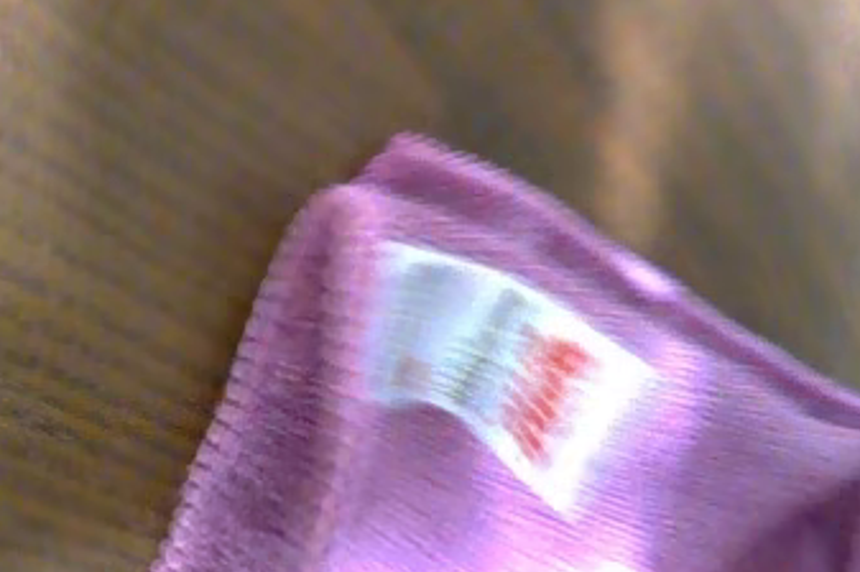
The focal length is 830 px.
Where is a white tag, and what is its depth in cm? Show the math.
Pixel: (488, 353)
Edge pixels: (455, 414), (530, 290)
Size in pixels = √((530 - 455)² + (414 - 290)²) = 145 px
Actual size ≈ 2.4 cm
Distance from the camera = focal length × actual size / size in pixels = 830 × 2.4 / 145 = 13.7 cm
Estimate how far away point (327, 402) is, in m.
0.119
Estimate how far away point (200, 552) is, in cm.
11.5
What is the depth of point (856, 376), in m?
0.194
